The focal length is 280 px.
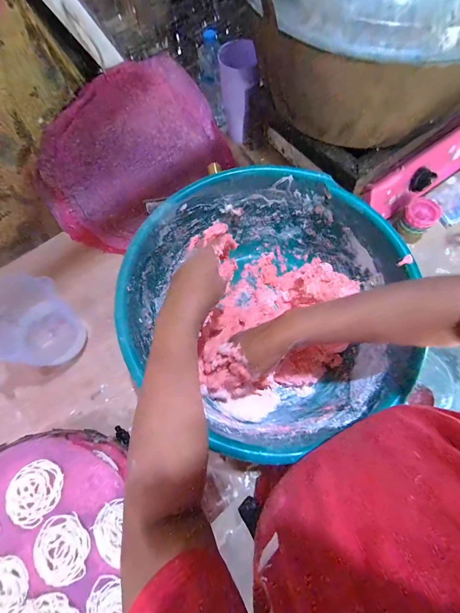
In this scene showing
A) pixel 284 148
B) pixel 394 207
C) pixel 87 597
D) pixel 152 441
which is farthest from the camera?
pixel 284 148

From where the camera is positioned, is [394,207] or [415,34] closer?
[415,34]

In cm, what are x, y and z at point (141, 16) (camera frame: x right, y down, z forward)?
(-19.3, -63.1, 60.3)

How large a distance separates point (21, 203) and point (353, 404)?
76.0 centimetres

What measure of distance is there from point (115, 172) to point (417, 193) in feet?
2.15

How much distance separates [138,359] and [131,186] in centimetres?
48.0

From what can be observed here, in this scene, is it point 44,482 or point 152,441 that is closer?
point 152,441

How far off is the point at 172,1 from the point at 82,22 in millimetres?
270

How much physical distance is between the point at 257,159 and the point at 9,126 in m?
0.54

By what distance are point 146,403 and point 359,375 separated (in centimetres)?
33.4

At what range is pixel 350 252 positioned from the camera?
50.4cm

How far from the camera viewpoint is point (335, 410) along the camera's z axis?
16.49 inches

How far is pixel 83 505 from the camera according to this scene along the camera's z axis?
1.264 ft

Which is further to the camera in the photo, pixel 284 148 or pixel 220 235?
pixel 284 148

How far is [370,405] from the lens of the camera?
0.36 meters

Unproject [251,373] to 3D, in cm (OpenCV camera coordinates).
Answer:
(3.1, 9.6, 39.6)

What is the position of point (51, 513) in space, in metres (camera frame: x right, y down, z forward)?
(-0.248, 0.288, 0.384)

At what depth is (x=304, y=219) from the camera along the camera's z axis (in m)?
0.53

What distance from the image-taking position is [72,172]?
0.60m

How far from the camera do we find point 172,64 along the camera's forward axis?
0.61 metres

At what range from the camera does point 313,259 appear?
57.8 cm

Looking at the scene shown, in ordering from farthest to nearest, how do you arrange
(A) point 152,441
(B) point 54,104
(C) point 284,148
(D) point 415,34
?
(C) point 284,148 > (B) point 54,104 > (D) point 415,34 > (A) point 152,441

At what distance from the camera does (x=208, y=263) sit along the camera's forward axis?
1.173ft
